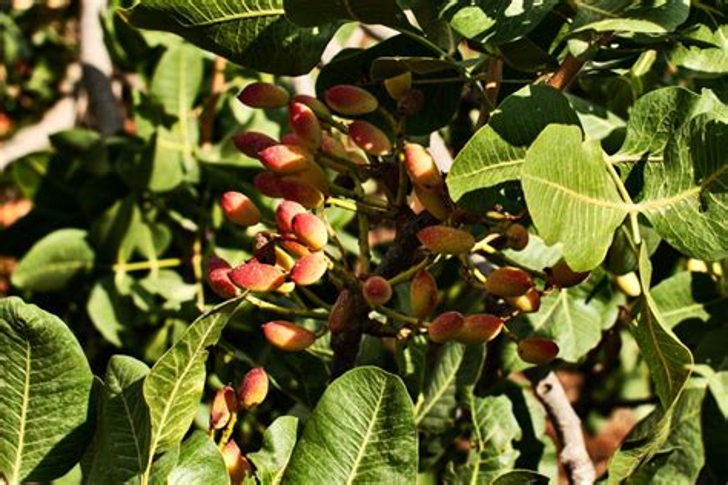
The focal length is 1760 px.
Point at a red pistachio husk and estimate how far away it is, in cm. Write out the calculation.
Location: (446, 240)
Edges: (418, 235), (473, 244)
Size in pixels = √((473 - 418)² + (244 - 235)²) = 56 px
Real size ≈ 2.2 cm
Distance from the camera = focal length · real size / size in pixels = 1760 · 2.2 / 56 = 69.1 cm
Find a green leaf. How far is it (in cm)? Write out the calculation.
Location: (182, 381)
Edges: (145, 473), (228, 301)
Size in pixels = √((228 - 145)² + (473 - 301)²) = 191 px
Real size ≈ 7.0 cm
Distance from the camera = focal length · real size / size in pixels = 1760 · 7.0 / 191 = 64.5 cm
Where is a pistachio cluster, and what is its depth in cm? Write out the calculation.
Location: (343, 181)
Edges: (235, 141), (558, 347)
Size in pixels = √((558 - 235)² + (347 - 141)²) = 383 px
Real size ≈ 15.6 cm
Distance from the camera = focal length · real size / size in pixels = 1760 · 15.6 / 383 = 71.7 cm
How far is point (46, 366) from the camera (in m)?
0.66
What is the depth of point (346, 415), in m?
0.66
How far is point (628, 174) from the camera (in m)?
0.69
